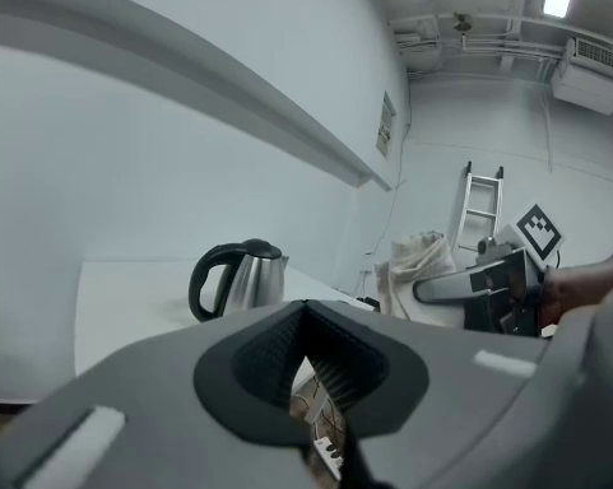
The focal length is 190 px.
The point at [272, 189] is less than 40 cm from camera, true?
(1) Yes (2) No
(2)
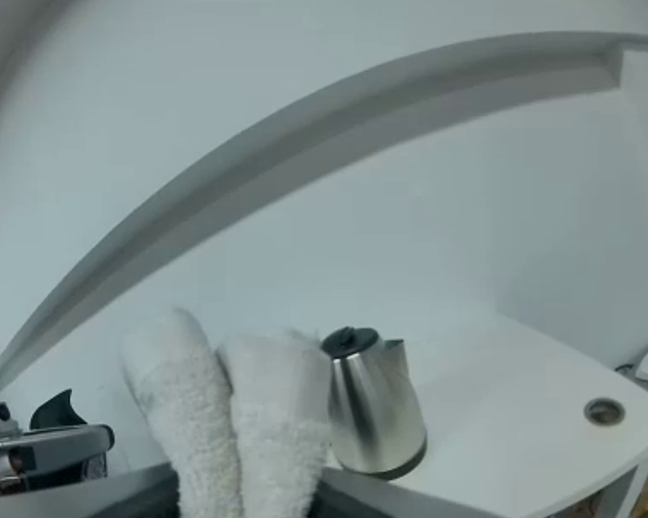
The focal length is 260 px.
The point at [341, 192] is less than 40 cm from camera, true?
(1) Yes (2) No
(2)
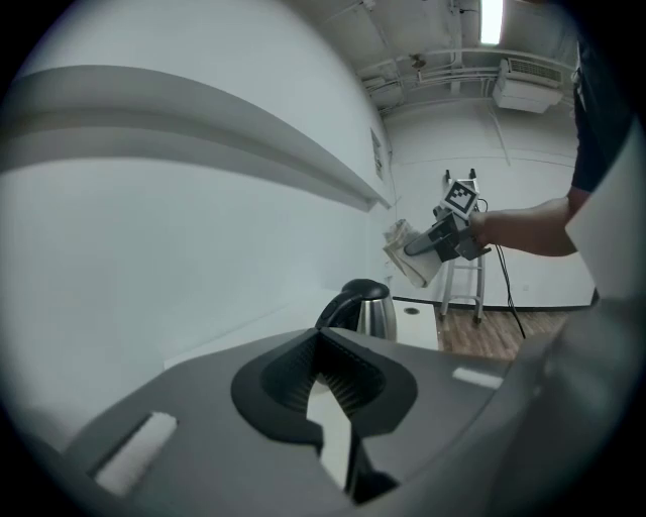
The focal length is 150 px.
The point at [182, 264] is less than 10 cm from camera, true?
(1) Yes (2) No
(2)
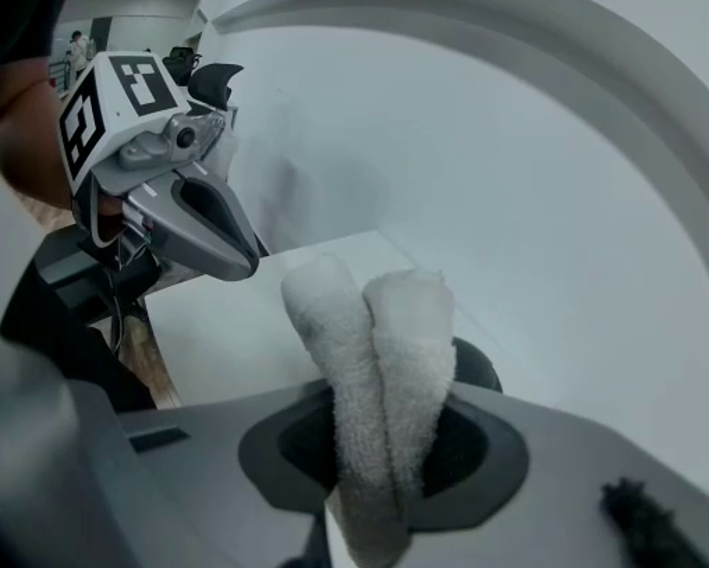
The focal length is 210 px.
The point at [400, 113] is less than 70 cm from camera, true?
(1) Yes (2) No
(1)
